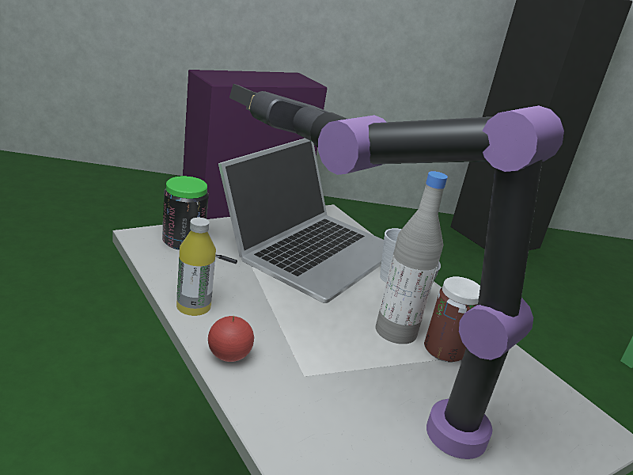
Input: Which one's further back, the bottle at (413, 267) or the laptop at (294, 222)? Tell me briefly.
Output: Probably the laptop.
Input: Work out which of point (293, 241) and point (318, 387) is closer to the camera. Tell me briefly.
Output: point (318, 387)
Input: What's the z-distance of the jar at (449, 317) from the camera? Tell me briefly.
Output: Depth: 95 centimetres.
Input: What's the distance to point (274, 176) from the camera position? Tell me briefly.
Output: 126 centimetres from the camera.
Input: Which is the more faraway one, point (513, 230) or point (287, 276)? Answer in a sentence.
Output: Point (287, 276) is the farther one.
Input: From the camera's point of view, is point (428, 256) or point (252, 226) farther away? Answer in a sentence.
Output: Point (252, 226) sits farther back.
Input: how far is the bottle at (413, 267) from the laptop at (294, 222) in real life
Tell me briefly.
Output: ~43 centimetres
